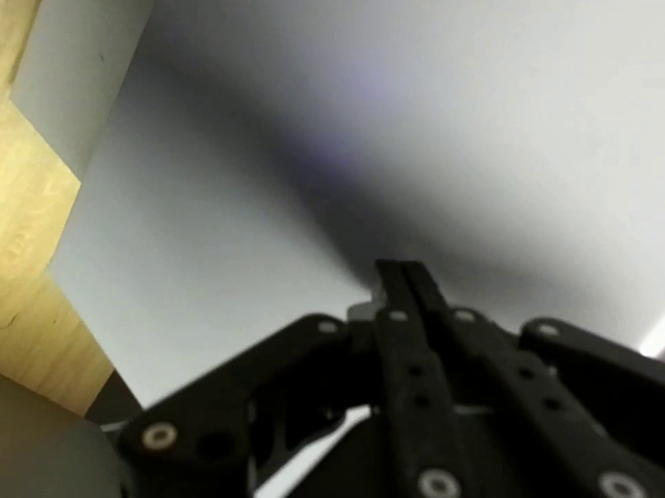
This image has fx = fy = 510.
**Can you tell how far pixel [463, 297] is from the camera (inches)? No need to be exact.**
7in

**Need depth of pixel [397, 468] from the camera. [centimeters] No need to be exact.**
8cm

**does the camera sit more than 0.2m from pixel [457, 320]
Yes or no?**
No

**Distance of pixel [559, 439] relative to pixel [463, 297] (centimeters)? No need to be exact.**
9cm

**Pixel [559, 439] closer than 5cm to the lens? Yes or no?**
No

